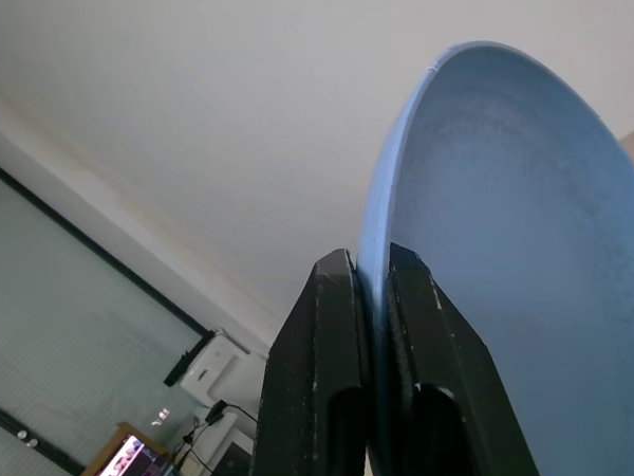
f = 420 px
Query: hey which is further back, the point at [486, 83] or the point at [238, 67]
Result: The point at [238, 67] is further away.
Query: Find the distance between the point at [369, 363] and the camera.
Result: 72 mm from the camera.
Query: So is the point at [240, 60] further from the camera than 470 mm, would you say? True or false?
Result: true
Query: Q: distance between the point at [310, 291] and the point at [369, 363]?
Result: Around 16 mm.
Query: closer one? the point at [324, 96] / the point at [310, 291]
Result: Closer: the point at [310, 291]
Query: Tell me how far into the scene the point at [279, 342] sits, measured from the camera.
Result: The point at [279, 342] sits about 67 mm away.
Query: Measure the straight-line distance from the point at [324, 96] to the point at [486, 83].
Result: Close to 689 mm.
